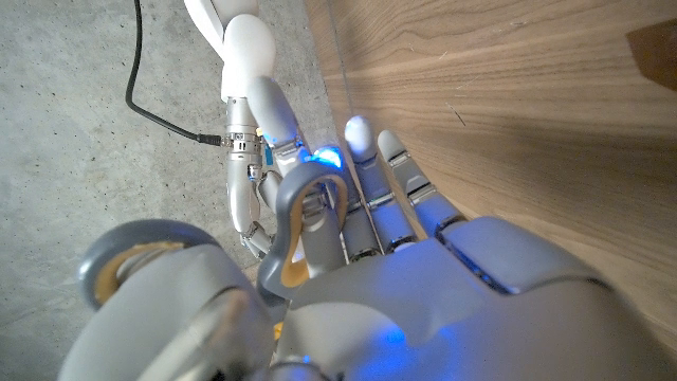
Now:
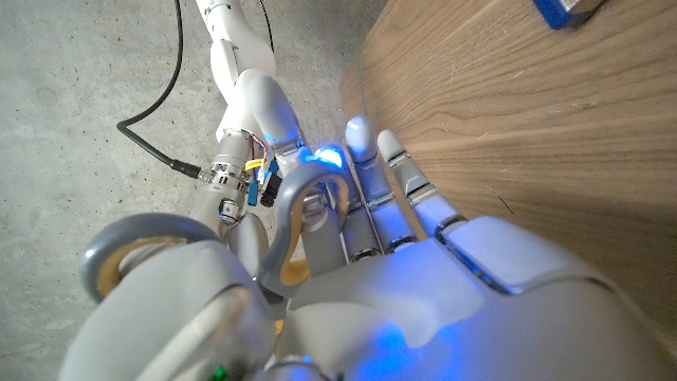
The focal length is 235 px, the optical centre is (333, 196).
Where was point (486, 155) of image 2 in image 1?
[445, 74]
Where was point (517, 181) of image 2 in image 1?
[468, 97]
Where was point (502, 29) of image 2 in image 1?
out of view
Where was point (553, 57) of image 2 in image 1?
out of view
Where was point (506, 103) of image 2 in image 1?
[461, 21]
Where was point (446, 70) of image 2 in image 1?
out of view
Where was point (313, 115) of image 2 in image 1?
[279, 38]
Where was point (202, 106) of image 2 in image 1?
[152, 40]
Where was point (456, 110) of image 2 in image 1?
[421, 29]
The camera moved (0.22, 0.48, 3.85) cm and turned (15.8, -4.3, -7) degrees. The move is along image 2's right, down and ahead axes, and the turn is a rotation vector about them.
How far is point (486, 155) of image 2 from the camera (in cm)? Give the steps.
Match in image 1: (445, 74)
Lens distortion: small, but non-square pixels can throw off triangulation
Depth by eye ≈ 24.1 cm
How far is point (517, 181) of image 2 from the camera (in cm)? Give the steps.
Match in image 1: (468, 97)
Lens distortion: small, but non-square pixels can throw off triangulation
Depth by eye ≈ 21.1 cm
